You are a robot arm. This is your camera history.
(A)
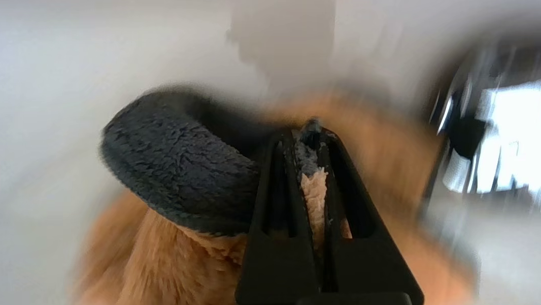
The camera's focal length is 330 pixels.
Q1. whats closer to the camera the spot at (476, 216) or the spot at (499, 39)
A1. Going with the spot at (499, 39).

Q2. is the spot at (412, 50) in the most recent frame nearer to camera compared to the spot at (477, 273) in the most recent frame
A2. yes

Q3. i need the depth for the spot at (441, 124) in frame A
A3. About 137 millimeters from the camera.

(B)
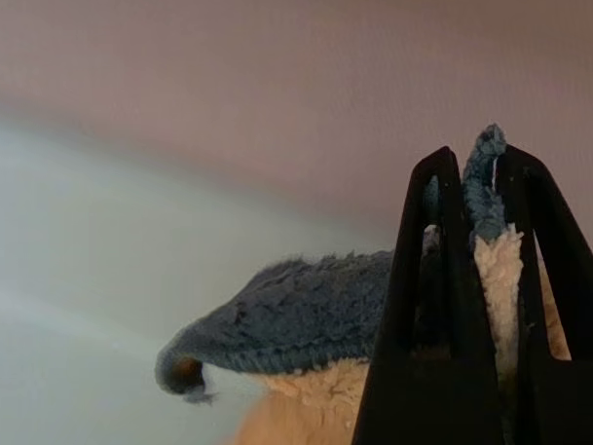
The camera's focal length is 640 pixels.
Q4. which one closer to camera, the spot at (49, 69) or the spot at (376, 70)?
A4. The spot at (376, 70), I think.

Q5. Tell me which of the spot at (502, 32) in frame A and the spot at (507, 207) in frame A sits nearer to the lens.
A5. The spot at (502, 32) in frame A is nearer the lens.

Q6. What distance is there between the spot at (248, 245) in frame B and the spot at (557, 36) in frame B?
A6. Roughly 133 millimeters in a straight line.

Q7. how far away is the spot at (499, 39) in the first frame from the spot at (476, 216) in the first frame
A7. Around 76 millimeters.

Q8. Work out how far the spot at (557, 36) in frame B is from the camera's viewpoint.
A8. 166 millimeters from the camera.

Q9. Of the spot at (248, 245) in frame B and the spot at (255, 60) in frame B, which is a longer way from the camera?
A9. The spot at (248, 245) in frame B, by depth.

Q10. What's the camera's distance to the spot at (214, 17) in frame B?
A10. It's roughly 194 millimeters from the lens.

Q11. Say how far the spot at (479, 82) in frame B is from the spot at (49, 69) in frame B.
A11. About 139 millimeters apart.

